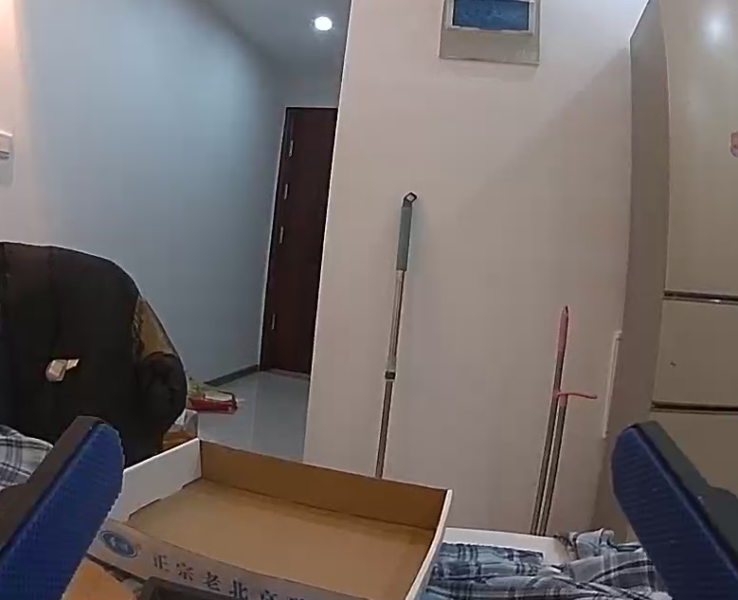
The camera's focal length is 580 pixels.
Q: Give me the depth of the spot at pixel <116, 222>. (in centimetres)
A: About 265.6 centimetres
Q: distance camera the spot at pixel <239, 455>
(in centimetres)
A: About 50.7 centimetres
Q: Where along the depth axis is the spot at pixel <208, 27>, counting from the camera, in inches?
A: About 127.1 inches
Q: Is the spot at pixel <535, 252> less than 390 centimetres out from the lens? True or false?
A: True
